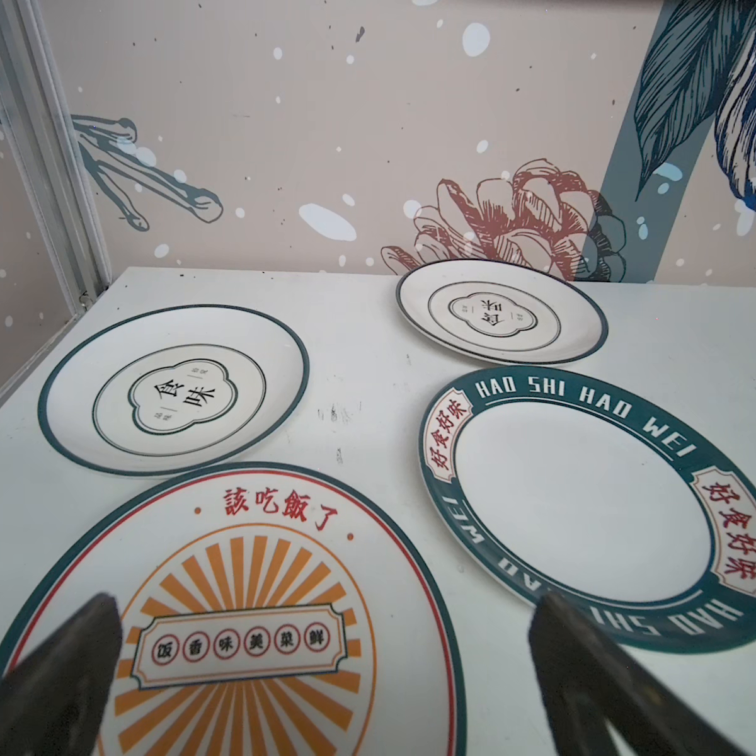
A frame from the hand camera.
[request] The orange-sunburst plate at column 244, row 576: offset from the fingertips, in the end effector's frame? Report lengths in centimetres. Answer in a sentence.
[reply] Move the gripper 3.8 centimeters left, 8.7 centimeters down and 7.8 centimeters forward.
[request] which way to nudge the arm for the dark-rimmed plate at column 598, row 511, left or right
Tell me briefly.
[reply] Confirmed: right.
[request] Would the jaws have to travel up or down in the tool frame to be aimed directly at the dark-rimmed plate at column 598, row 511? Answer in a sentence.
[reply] To aim directly at the dark-rimmed plate at column 598, row 511, the end effector must shift, in its own frame, down.
